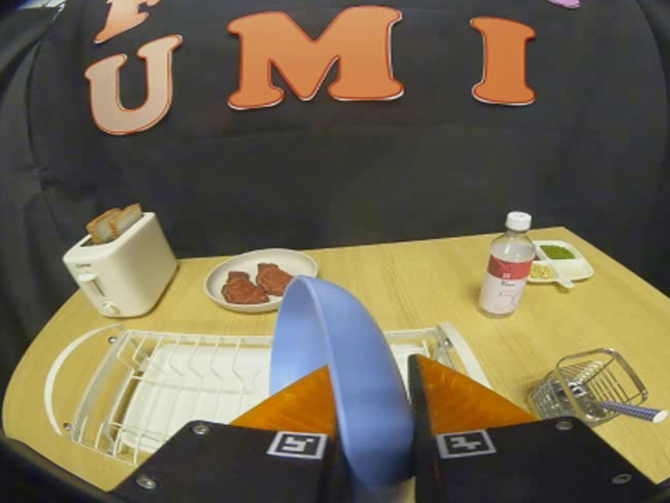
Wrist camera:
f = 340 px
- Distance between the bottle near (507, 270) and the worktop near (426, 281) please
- ~7.2 inches
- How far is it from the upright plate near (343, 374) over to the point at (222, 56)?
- ~26.9 inches
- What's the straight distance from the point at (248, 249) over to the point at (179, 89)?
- ~16.9 inches
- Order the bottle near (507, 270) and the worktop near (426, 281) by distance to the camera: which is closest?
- the bottle
